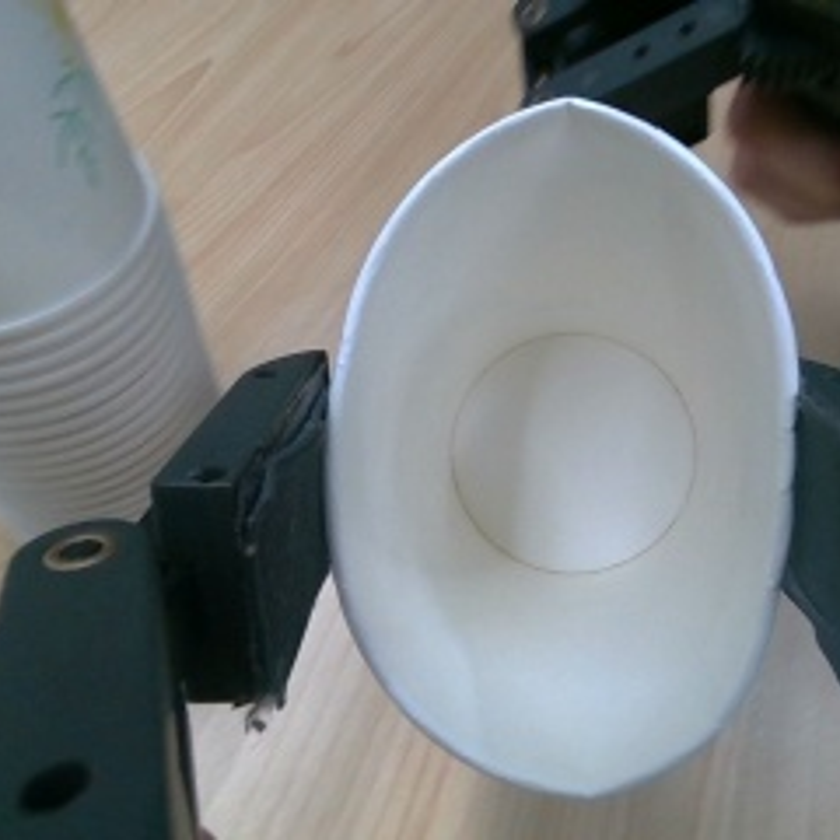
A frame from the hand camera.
**Question:** how wide would u say the paper cup is
Use mm. Tell me briefly.
**Answer:** Just about 59 millimetres.

**Question:** Report the depth value at the paper cup. Use mm. Tell me briefly.
**Answer:** About 139 millimetres.

**Question:** Can you estimate how long the paper cup is in mm? Tell me briefly.
**Answer:** 83 millimetres, roughly.

